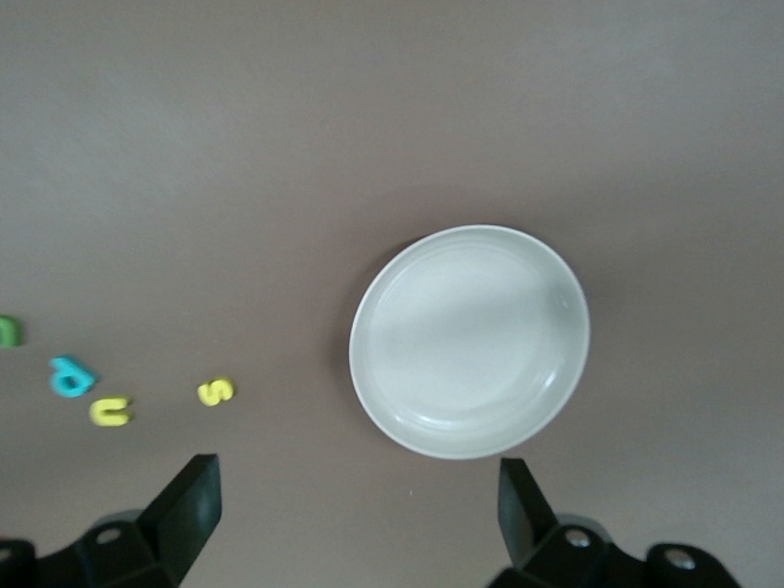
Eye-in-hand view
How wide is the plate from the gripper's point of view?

Approximately 199 mm.

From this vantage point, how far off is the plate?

Approximately 398 mm.

